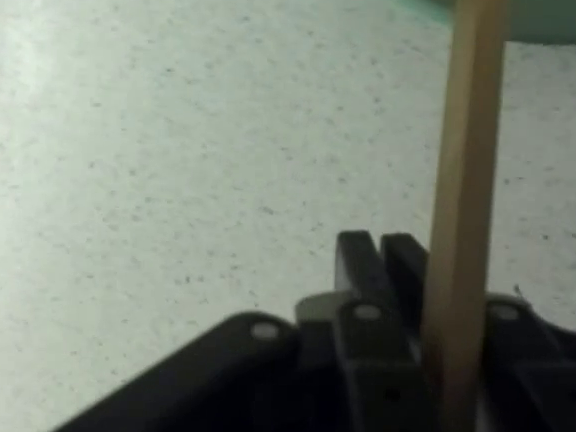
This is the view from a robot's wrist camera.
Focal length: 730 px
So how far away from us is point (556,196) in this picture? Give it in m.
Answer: 0.295
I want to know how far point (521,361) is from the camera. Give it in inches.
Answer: 4.4
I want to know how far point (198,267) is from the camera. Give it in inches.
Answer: 12.6
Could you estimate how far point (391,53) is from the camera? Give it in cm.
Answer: 27.2
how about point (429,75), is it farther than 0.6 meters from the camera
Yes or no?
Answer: no
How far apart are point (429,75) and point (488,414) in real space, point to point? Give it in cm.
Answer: 18.4
